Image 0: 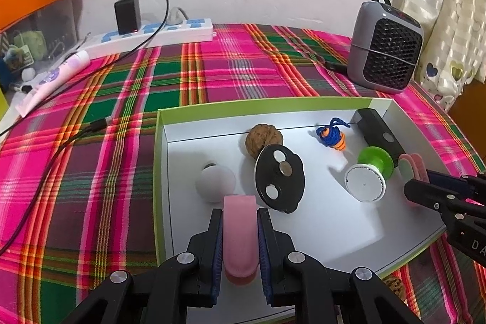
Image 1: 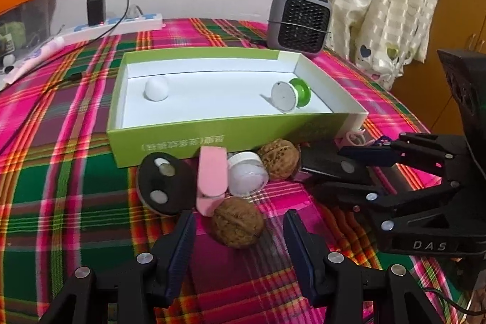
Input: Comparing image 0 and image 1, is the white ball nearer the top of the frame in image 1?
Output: yes
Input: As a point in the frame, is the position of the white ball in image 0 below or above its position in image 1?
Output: below
